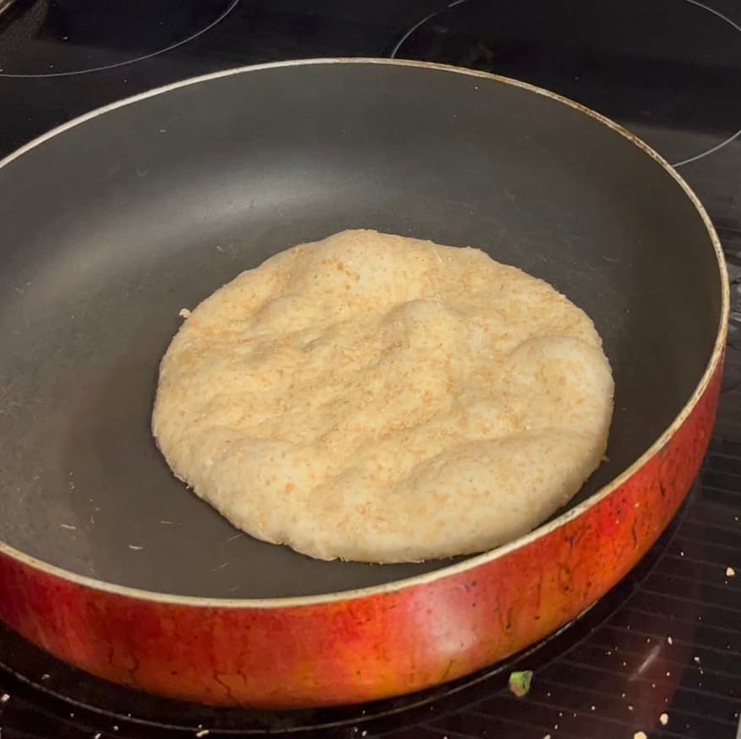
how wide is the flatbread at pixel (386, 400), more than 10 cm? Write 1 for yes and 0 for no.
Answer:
1
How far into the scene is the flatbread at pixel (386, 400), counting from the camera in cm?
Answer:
Roughly 53.0 cm from the viewpoint.
